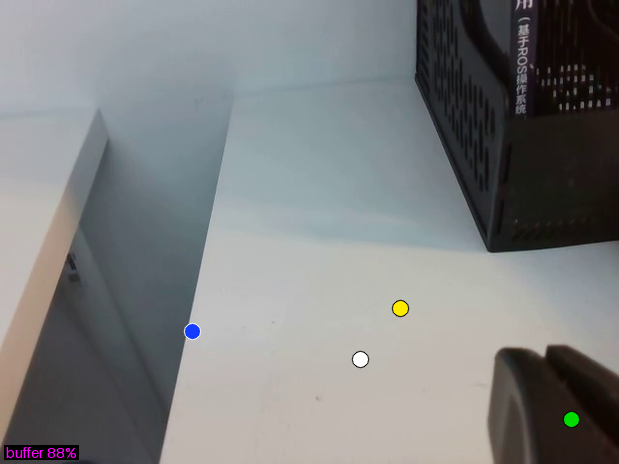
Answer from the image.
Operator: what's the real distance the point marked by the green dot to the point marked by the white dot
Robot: 24.8 centimetres
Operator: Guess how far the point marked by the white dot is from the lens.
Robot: 32.7 centimetres
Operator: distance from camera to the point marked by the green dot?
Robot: 8.2 centimetres
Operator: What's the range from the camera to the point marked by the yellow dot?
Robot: 35.4 centimetres
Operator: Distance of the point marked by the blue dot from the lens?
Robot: 35.4 centimetres
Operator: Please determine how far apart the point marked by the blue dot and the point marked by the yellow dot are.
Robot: 12.7 centimetres
